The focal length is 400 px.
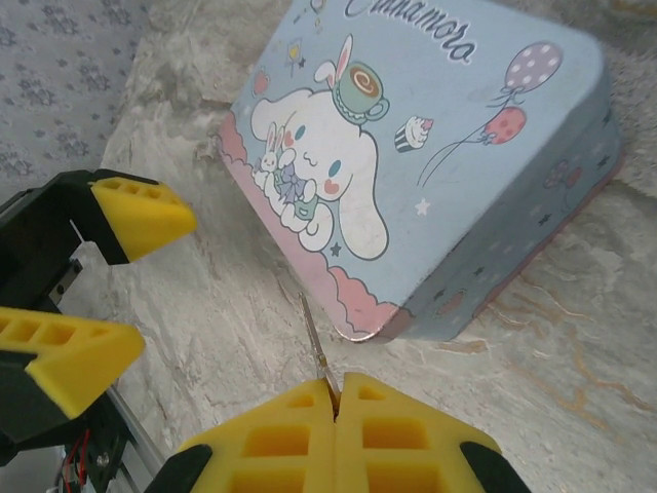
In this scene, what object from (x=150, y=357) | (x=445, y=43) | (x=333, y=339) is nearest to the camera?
(x=445, y=43)

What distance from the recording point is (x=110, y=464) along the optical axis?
0.39 meters

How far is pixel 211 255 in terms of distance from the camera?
36.3cm

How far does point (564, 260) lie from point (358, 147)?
0.338 feet

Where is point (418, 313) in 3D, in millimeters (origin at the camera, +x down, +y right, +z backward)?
(26, 33, -151)

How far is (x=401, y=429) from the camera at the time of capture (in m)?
0.07

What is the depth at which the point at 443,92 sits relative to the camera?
14.3cm

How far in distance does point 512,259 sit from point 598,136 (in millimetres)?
57

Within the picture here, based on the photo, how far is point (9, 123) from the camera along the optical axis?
0.58 meters

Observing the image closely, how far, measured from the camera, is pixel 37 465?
1.567 feet

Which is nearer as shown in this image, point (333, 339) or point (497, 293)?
point (497, 293)

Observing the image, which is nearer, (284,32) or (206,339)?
(284,32)

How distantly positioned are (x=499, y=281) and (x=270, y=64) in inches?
6.55

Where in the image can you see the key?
(316, 344)

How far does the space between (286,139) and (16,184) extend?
0.61 meters

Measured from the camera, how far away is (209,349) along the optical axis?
336mm

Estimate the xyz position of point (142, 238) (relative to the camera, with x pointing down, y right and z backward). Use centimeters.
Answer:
(-0.4, -11.4, -24.2)

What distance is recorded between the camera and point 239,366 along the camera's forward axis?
306 millimetres
